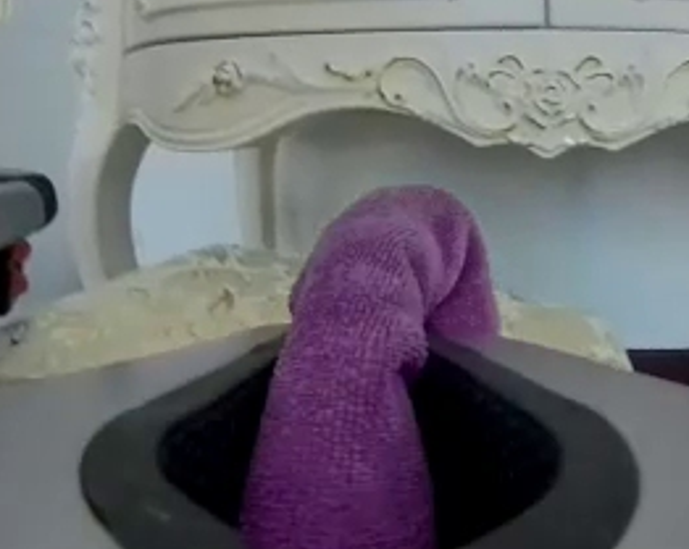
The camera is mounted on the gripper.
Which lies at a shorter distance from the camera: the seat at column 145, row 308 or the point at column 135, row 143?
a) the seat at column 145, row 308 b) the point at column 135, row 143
a)

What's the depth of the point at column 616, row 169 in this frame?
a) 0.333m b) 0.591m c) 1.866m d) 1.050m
b)

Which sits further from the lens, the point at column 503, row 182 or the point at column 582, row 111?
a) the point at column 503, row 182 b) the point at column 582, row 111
a)

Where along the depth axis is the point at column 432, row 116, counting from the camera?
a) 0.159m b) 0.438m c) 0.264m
c)

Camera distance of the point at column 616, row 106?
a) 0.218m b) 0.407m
a)

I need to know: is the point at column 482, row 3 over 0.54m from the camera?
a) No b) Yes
a)

